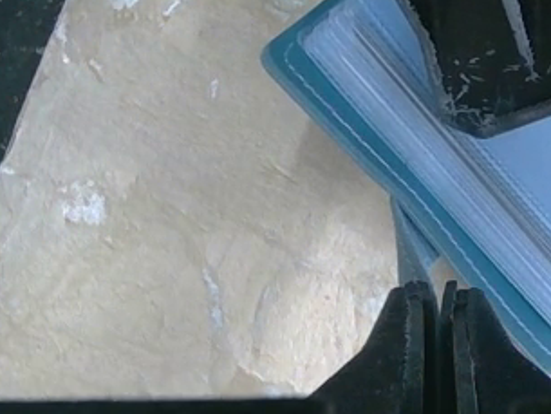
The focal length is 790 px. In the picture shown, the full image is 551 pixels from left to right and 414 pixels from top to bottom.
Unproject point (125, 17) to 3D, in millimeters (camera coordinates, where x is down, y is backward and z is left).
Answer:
(-50, -215, 38)

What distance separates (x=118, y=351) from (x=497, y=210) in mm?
109

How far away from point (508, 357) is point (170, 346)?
0.14 metres

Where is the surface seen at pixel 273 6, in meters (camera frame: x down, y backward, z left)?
(-0.054, -0.214, 0.000)

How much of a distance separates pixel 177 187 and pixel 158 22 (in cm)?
4.4

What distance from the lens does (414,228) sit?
0.604 ft

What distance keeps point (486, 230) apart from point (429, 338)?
76mm

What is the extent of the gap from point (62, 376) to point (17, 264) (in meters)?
0.03

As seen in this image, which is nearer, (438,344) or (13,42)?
(438,344)

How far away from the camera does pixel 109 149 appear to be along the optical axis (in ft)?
0.72

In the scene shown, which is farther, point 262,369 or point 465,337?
point 262,369

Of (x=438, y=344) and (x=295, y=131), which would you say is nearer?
(x=438, y=344)

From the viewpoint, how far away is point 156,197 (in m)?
0.22

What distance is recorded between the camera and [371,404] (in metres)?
0.09

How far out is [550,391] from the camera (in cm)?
8.4

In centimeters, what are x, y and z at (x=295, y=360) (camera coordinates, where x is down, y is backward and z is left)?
(4.2, -22.4, -0.6)

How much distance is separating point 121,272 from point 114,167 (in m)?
0.03

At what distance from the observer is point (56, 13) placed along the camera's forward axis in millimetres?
216

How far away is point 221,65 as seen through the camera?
21.6 cm

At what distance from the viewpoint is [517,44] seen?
132mm

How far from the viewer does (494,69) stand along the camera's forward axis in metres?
0.14
